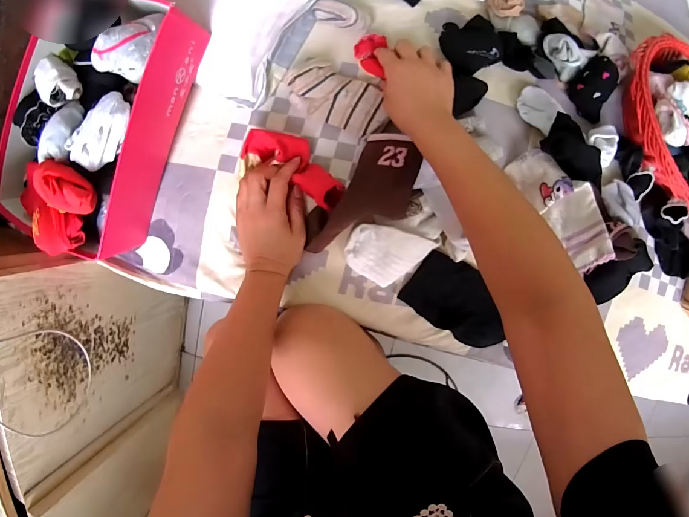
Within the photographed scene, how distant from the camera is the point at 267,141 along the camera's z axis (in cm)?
41.1

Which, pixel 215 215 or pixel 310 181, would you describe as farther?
pixel 215 215

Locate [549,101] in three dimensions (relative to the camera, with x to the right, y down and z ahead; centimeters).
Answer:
(28.5, -21.8, 42.9)

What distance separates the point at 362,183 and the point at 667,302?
52.3 cm

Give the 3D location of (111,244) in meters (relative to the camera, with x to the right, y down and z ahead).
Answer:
(-0.269, -0.017, 0.370)

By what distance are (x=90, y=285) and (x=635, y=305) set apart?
0.818 m

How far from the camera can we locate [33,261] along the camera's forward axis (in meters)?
0.368

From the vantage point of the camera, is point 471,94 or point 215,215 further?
point 215,215

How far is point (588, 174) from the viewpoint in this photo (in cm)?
38.7

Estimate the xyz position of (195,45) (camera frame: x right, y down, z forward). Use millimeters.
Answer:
(-177, -256, 368)

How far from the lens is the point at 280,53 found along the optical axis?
42.6cm

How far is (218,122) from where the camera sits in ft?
1.460

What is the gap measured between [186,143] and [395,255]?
30.8cm

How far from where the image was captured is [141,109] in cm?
32.3

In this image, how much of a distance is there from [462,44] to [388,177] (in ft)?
0.707

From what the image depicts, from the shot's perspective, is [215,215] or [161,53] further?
[215,215]

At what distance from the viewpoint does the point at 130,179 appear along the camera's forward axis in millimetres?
360

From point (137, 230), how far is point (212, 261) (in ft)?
0.364

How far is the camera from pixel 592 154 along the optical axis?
1.217 ft

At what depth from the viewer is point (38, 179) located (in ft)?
0.973

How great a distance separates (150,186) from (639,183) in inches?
26.40
